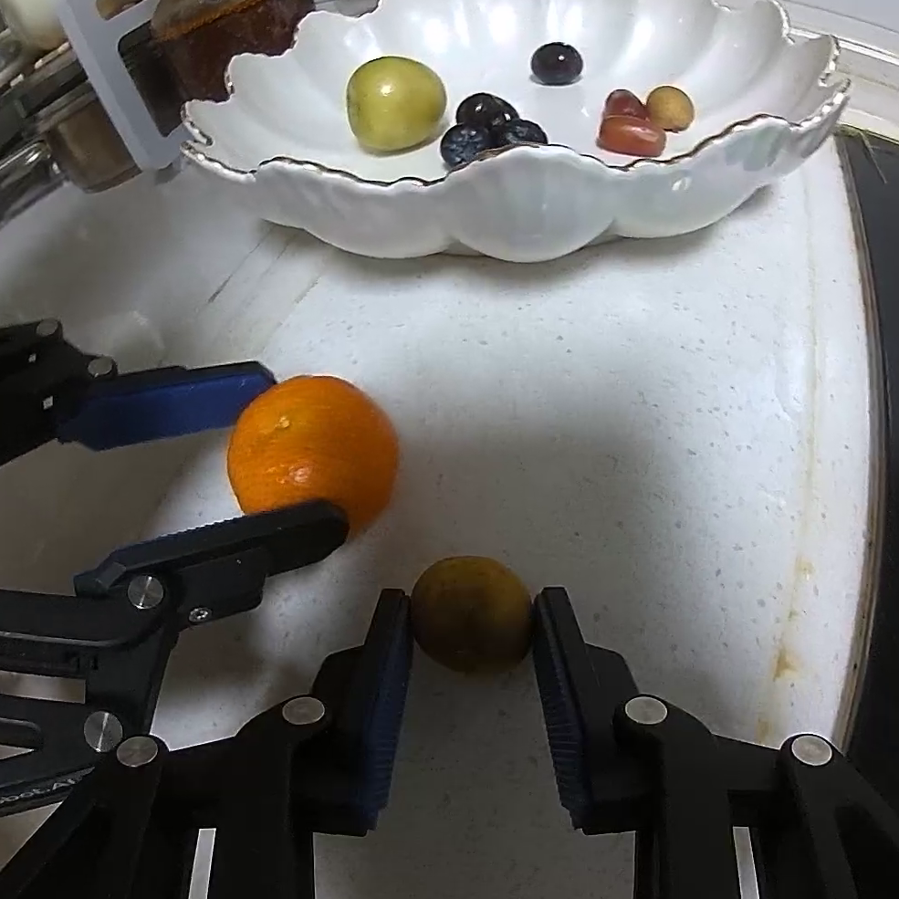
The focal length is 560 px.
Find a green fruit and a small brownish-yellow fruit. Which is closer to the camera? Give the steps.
Green fruit: at (395, 99), depth ≈ 21.2 cm
Small brownish-yellow fruit: at (471, 605), depth ≈ 10.9 cm
Depths: 10.9 < 21.2
Closer to the camera: small brownish-yellow fruit
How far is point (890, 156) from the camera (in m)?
0.206
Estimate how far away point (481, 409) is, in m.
0.166
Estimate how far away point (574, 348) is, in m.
0.173
